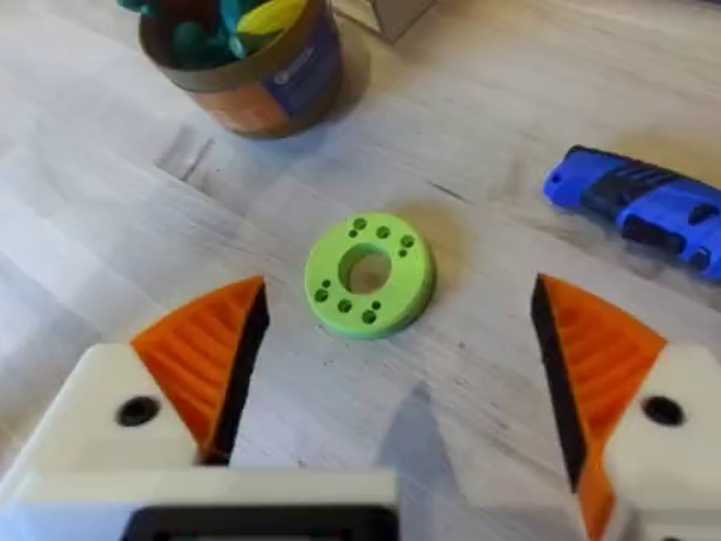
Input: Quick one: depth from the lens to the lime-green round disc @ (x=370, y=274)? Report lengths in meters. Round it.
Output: I'd estimate 0.39 meters.
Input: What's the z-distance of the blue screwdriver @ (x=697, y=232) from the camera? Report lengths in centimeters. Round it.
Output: The depth is 29 centimeters.
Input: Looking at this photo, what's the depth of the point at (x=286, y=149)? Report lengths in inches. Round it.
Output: Roughly 18 inches from the viewpoint.
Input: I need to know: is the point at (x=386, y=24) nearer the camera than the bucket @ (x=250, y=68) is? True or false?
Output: False
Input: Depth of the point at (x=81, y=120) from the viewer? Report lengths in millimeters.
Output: 545 millimeters from the camera.
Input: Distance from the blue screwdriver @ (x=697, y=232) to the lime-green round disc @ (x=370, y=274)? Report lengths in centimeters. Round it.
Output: Roughly 20 centimeters.
